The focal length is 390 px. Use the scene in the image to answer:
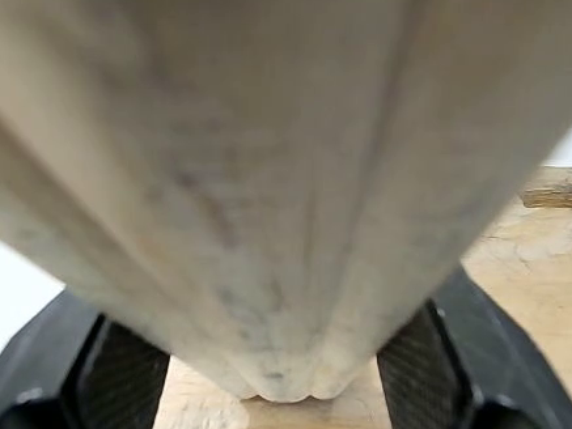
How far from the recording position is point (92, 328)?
6.1cm

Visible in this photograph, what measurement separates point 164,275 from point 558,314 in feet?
0.418

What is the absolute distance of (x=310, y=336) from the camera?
68 mm

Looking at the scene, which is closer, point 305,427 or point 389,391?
point 389,391

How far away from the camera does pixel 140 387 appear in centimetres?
7.1

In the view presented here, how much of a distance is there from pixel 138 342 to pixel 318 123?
0.175ft

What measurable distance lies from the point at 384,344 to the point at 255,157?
0.051 metres

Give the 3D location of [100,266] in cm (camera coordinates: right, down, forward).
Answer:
(-2.5, 0.7, 5.3)

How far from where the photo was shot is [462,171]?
1.64 inches

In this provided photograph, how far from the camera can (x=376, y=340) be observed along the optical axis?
0.072 m

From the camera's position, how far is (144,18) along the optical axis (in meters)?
0.030

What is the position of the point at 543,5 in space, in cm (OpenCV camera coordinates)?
(2.0, -1.6, 3.0)

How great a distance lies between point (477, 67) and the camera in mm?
33

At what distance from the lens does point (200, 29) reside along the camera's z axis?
31 mm

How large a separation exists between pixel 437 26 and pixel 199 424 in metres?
0.110

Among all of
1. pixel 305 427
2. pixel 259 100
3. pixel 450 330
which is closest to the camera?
pixel 259 100

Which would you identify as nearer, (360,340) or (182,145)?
(182,145)

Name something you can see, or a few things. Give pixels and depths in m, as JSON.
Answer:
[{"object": "leg", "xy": [257, 127], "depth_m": 0.036}]
